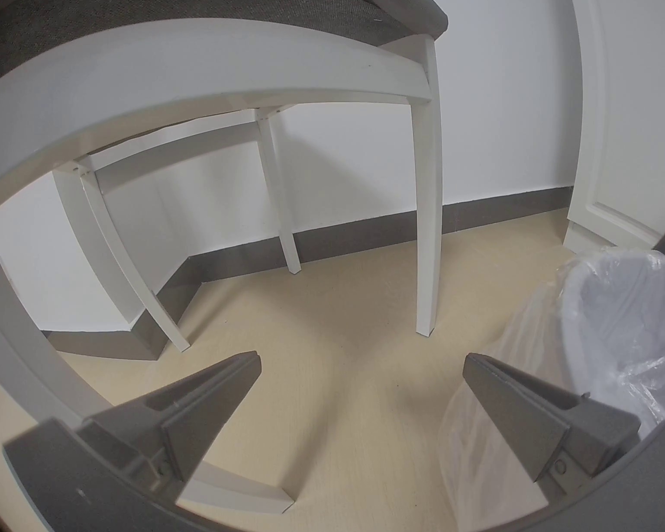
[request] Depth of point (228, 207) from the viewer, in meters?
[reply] Roughly 0.545 m from the viewpoint.
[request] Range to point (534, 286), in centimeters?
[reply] About 36.9 cm from the camera.
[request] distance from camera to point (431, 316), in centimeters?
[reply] Somewhere near 33.4 cm.
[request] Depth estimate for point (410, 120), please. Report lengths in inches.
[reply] About 17.9 in from the camera.
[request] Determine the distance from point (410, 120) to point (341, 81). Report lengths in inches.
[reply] Around 18.5 in, point to point.
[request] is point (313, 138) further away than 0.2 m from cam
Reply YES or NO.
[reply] YES.
